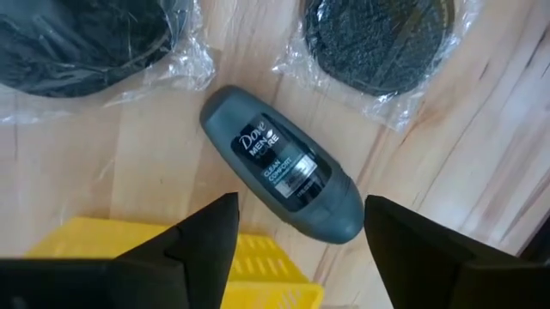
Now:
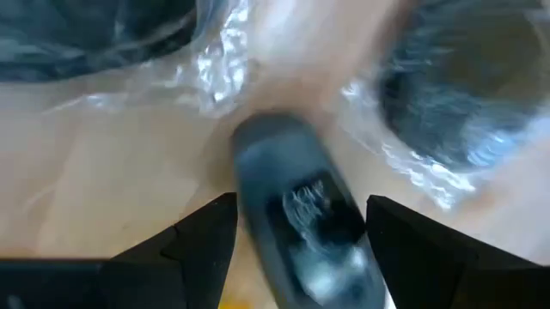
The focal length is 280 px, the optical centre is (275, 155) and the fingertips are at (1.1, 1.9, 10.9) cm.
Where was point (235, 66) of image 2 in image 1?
[204, 56]
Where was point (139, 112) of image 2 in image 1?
[153, 98]
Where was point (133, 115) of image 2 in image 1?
[149, 101]
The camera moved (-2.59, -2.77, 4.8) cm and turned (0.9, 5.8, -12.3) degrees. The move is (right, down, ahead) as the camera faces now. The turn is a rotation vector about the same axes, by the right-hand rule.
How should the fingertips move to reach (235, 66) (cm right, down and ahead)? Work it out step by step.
In image 1: (204, 56)
Lens distortion: small
With the camera's turn undone = (204, 56) rotated by (-0.9, -5.8, 12.3) degrees = (197, 42)
Shift in x = 197 - 235 = -38 px
Pixels from centre = 197 - 275 = -78 px
Depth = (focal length * move right - pixels from centre * move ahead) / shift = (280 * (-2.59) - (-78) * 4.8) / (-38) = (-725.2 - (-374.4)) / (-38) = -350.8 / (-38) = 9.2 cm
Right of the camera = (x - centre x) * depth / focal length = (235 - 275) * 9.2 / 280 = -1.3 cm
Down from the camera = (y - centre y) * depth / focal length = (66 - 155) * 9.2 / 280 = -2.9 cm
Offset = (right, down, depth) - fingertips = (-1.3, -2.9, 9.2) - (1.1, 1.9, 10.9) = (-2.4, -4.8, -1.7) cm
Would the fingertips close on that exact spot? no
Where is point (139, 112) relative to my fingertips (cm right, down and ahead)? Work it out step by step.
In image 1: (153, 98)
Lens distortion: small
With the camera's turn undone = (153, 98) rotated by (-0.9, -5.8, 12.3) degrees = (134, 71)
Shift in y = 71 - 112 = -41 px
Pixels from centre = 71 - 155 = -84 px
Depth = (focal length * move down - pixels from centre * move ahead) / shift = (280 * (-2.77) - (-84) * 4.8) / (-41) = (-775.6 - (-403.2)) / (-41) = -372.4 / (-41) = 9.1 cm
Right of the camera = (x - centre x) * depth / focal length = (139 - 275) * 9.1 / 280 = -4.4 cm
Down from the camera = (y - centre y) * depth / focal length = (112 - 155) * 9.1 / 280 = -1.4 cm
Offset = (right, down, depth) - fingertips = (-4.4, -1.4, 9.1) - (1.1, 1.9, 10.9) = (-5.5, -3.3, -1.8) cm
Would the fingertips close on that exact spot? no
